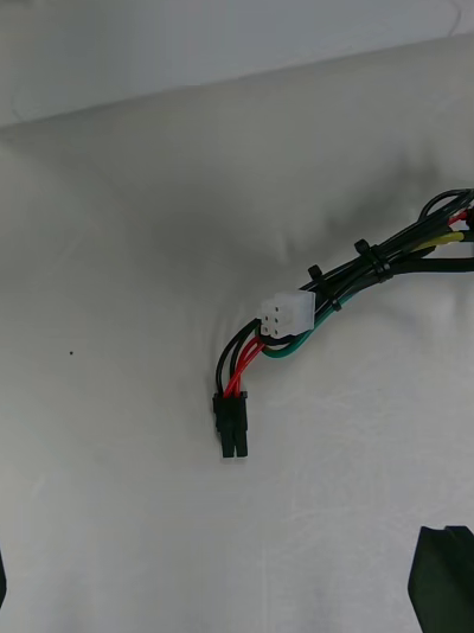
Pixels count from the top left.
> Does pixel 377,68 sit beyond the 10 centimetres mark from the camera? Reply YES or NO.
YES.
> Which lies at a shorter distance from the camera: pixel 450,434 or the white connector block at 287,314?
I'd say the white connector block at 287,314.
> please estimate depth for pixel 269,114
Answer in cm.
Around 20.6 centimetres.
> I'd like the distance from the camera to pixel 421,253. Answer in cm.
Maybe 17.9 centimetres.
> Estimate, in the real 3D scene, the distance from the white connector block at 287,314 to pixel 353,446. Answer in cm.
I'd say 7.4 centimetres.
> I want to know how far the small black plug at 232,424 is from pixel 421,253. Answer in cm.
About 10.0 centimetres, straight-line.
